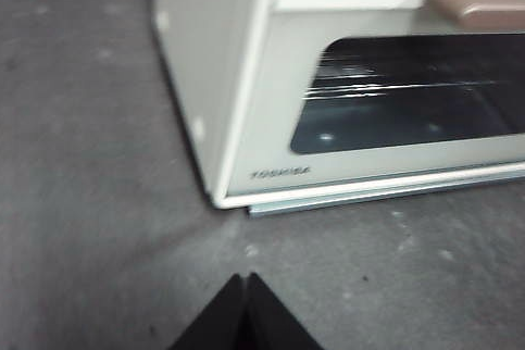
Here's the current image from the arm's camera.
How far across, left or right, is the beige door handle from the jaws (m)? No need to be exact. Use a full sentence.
The side-to-side move that centers the gripper on the beige door handle is 0.10 m right.
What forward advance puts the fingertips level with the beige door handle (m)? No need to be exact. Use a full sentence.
The gripper's remaining advance to be level with the beige door handle is 0.12 m.
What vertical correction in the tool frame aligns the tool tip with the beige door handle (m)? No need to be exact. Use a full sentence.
The end-effector-frame vertical offset from the gripper line to the beige door handle comes out to 0.06 m up.
